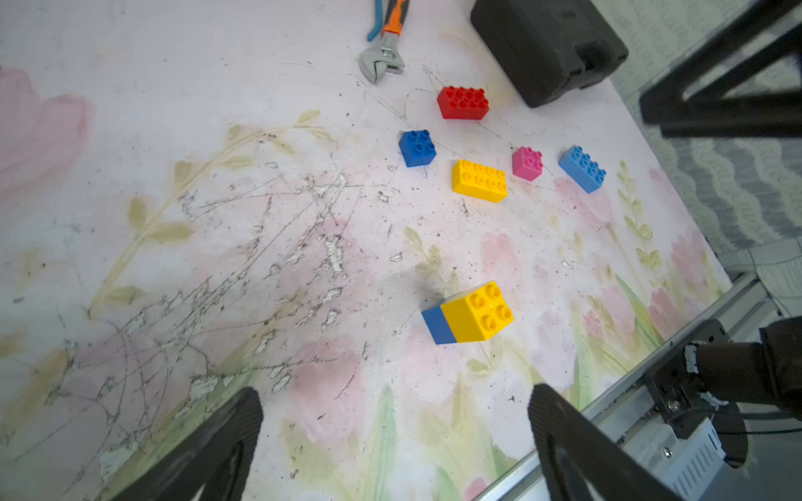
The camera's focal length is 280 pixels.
The three-part move needed to put the fingertips on the yellow brick @ <480, 181> is 9.9 cm right, 0.1 cm up and 25.9 cm forward.
The remaining forward travel before the fingers are even with the blue brick @ <583, 169> is 34.5 cm.
Using the gripper's own axes, the move from the fingertips to the pink square brick @ <527, 164> is 17.2 cm right, 0.9 cm up and 30.7 cm forward.
